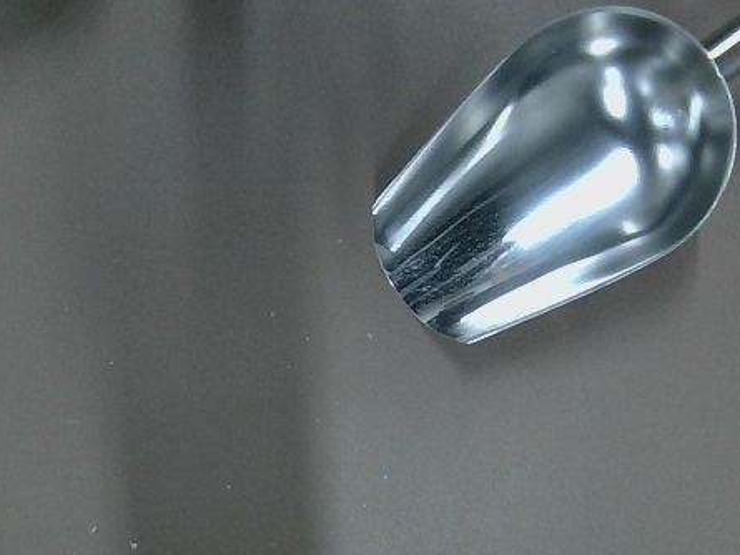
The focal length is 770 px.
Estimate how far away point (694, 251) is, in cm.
33.7
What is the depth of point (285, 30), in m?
0.331
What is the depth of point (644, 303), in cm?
33.9
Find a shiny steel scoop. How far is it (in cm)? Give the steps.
Position in the image: (561, 175)
Opposite edges: (544, 27), (705, 218)
Apparent span = √((705 − 544)² + (218 − 27)²) = 250 px
Real span ≈ 9.8 cm
Depth = focal length × real span / apparent span = 770 × 9.8 / 250 = 30.2 cm
